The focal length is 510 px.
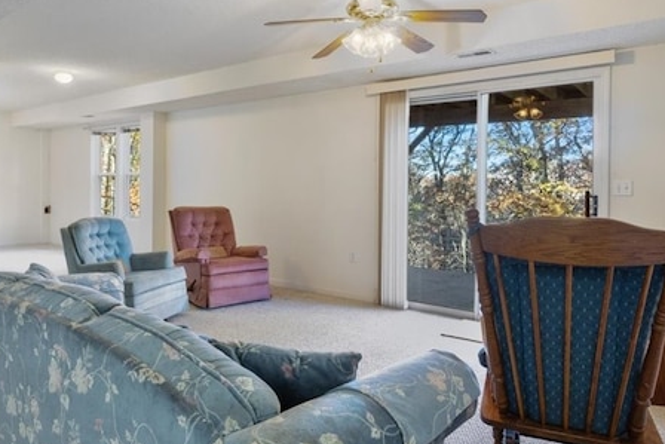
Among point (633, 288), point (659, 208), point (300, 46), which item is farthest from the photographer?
point (300, 46)

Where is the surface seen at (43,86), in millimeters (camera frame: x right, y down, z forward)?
(-3890, -1820, 6509)

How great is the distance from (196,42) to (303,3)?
1.41m

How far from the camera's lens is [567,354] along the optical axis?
1637 millimetres

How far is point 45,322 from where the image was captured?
1.38 meters

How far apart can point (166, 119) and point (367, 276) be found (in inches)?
157

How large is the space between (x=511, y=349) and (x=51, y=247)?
9.16m

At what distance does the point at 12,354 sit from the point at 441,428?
1317 mm

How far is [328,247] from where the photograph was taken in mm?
5832

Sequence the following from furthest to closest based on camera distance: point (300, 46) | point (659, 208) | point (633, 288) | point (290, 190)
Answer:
point (290, 190) > point (300, 46) > point (659, 208) > point (633, 288)

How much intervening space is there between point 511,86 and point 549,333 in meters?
3.40

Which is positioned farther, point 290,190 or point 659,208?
point 290,190

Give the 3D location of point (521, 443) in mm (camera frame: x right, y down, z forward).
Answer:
(882, 1040, 2497)

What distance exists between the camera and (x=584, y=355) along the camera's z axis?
1625 mm

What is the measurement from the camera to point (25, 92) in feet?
22.6

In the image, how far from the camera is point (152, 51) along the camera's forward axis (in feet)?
16.0

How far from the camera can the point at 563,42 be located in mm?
3815

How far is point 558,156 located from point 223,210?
3.41 m

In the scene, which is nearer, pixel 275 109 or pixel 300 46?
pixel 300 46

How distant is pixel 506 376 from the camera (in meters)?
1.75

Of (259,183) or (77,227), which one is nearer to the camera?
(77,227)

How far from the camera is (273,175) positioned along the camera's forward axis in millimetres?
6271

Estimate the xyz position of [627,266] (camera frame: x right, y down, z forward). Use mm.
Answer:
(827, 125, 1517)
